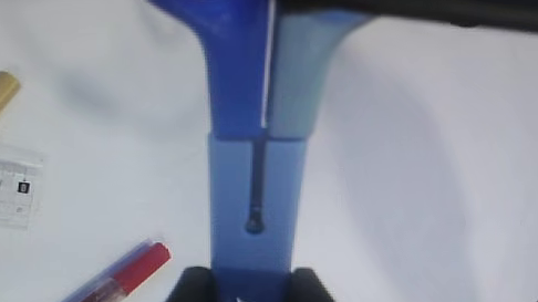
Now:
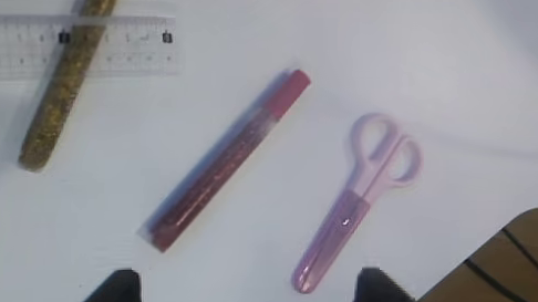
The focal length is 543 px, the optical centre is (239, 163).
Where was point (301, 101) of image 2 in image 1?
[156, 277]
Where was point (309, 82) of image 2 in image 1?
[169, 257]
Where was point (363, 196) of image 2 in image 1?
out of view
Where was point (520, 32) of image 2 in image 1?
[368, 245]
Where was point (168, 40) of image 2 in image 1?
[24, 190]
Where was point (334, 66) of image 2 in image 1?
[196, 247]
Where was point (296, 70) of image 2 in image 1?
[157, 242]
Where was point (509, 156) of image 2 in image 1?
out of view
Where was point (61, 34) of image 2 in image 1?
out of view
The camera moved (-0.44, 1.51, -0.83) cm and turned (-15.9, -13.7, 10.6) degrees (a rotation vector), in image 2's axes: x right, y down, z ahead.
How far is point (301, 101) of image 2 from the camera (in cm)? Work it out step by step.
Match in image 1: (156, 277)
Lens distortion: small
Corrected for the turn = (156, 277) rotated by (15.9, 13.7, -10.6) degrees = (295, 126)
Parallax in y = 126 - 101 = 25 px
Pixels from centre = 126 - 163 = -37 px
Depth = (focal length * move down - pixels from centre * move ahead) / parallax = (543 * 1.51 - (-37) * (-0.83)) / 25 = (819.93 - 30.71) / 25 = 789.22 / 25 = 31.6 cm
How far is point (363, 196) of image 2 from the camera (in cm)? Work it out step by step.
Match in image 1: out of view, so can't triangulate
Estimated depth ~ 33.3 cm
